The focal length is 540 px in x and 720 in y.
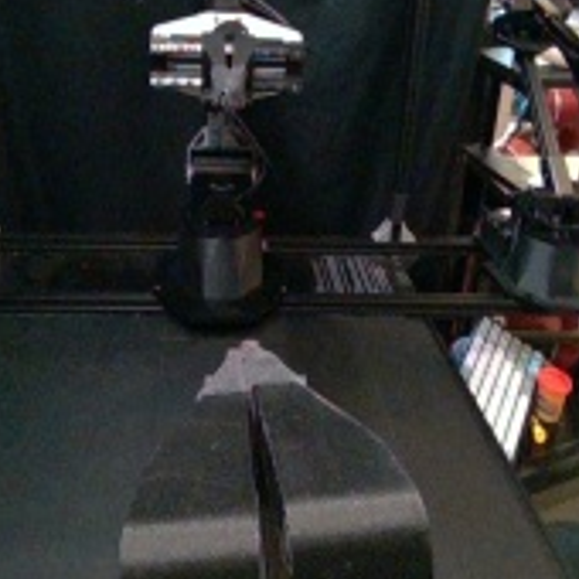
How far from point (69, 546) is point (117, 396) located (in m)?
0.176

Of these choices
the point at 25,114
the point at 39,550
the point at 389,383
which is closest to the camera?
the point at 39,550

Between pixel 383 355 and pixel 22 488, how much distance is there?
1.496 feet

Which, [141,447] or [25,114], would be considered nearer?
[141,447]

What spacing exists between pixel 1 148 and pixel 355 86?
2.199 ft

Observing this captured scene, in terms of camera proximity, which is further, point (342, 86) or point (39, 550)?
point (342, 86)

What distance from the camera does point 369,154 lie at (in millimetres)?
1034

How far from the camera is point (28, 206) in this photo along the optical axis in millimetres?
1014

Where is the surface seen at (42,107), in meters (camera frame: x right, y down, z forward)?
(-0.463, -0.257, 0.956)

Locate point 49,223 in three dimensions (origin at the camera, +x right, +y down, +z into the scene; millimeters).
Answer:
(-483, -101, 1028)

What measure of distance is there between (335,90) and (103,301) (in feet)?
1.645

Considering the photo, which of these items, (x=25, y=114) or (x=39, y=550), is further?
(x=25, y=114)

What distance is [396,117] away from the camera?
100.4 cm

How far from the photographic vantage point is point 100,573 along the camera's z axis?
0.455 metres

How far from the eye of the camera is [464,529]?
0.527 meters

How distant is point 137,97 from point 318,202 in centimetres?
37.3

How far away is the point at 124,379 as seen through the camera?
651 mm

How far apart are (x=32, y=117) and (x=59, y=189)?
0.368ft

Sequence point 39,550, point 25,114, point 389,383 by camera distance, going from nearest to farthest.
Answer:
point 39,550 < point 389,383 < point 25,114

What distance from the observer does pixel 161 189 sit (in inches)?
40.34

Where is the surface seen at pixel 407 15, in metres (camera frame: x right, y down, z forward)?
(0.201, -0.355, 0.946)

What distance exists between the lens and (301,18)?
953mm

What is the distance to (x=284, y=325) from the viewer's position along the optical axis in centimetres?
76.5
